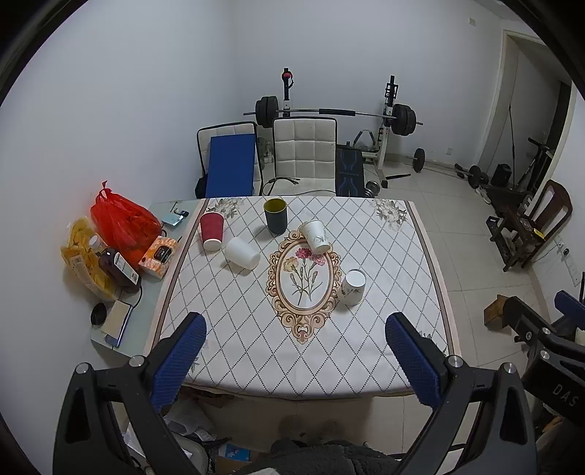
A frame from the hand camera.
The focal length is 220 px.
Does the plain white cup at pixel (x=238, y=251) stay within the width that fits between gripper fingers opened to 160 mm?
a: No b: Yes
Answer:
b
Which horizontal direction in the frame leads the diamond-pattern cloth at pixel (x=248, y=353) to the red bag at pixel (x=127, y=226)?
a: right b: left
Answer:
b
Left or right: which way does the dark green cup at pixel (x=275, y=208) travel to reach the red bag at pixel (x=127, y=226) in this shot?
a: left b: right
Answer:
a
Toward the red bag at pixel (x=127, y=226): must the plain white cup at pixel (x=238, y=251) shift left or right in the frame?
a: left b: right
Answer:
a
